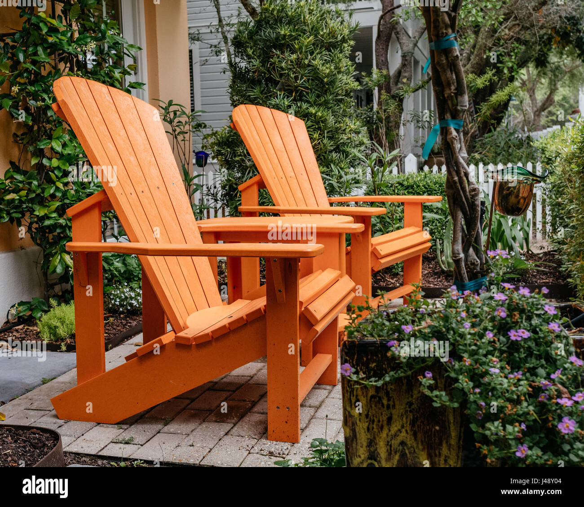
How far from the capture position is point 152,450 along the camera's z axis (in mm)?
2180

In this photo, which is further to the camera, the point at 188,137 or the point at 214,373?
the point at 188,137

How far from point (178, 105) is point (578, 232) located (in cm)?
394

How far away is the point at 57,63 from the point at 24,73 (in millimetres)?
349

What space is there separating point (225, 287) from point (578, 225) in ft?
10.0

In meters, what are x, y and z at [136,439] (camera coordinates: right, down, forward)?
(-0.65, 0.77, 2.29)

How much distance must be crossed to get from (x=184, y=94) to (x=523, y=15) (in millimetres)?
6449

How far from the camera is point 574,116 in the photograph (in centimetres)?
540

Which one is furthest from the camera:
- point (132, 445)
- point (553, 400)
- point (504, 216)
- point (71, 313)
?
point (504, 216)

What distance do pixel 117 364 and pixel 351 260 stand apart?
1573mm

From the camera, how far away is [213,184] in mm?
6254

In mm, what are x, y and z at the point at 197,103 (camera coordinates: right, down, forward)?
(-1946, -3103, 11391)

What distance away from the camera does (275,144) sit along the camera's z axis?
13.1 feet

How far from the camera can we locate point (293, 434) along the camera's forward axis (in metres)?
2.23

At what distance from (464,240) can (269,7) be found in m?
4.03

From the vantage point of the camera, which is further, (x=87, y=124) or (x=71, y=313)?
(x=71, y=313)

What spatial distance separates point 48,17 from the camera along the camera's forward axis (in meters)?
3.85

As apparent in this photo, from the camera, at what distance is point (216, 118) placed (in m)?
11.4

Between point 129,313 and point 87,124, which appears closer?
point 87,124

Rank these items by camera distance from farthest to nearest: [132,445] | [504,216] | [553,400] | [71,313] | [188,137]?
[188,137] > [504,216] > [71,313] > [132,445] > [553,400]

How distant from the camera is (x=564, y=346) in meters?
1.45

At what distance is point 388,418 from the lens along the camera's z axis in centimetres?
152

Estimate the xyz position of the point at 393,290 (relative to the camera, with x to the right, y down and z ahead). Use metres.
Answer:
(0.76, 0.27, 4.10)
